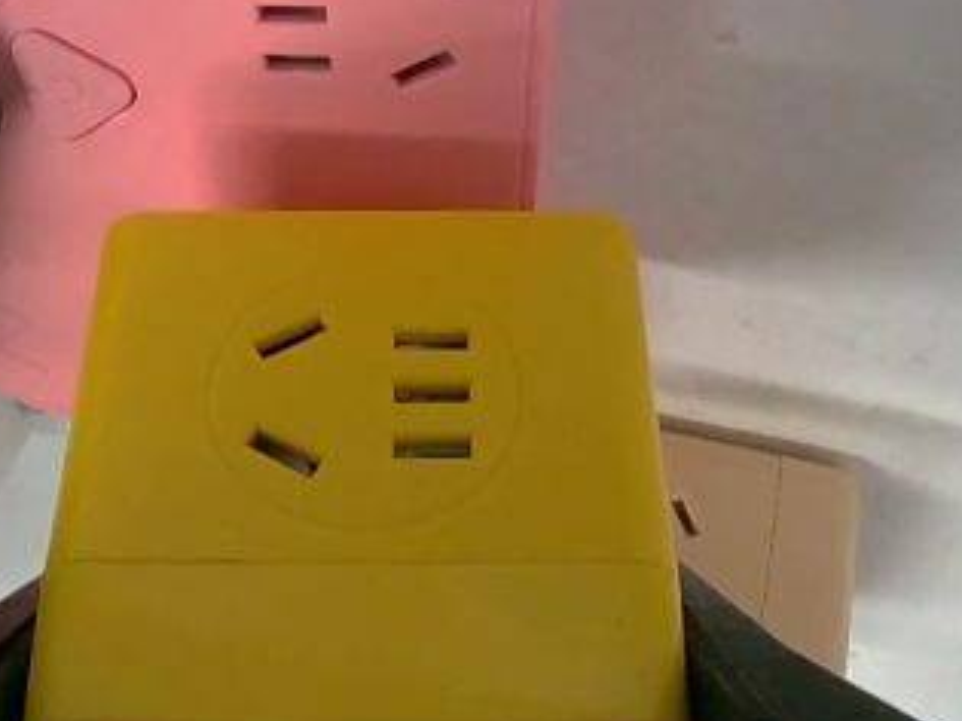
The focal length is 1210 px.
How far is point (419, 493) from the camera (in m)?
0.111
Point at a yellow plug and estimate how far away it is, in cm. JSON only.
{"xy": [361, 612], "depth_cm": 10.5}
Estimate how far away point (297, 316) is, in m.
0.122
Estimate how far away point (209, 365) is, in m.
0.119
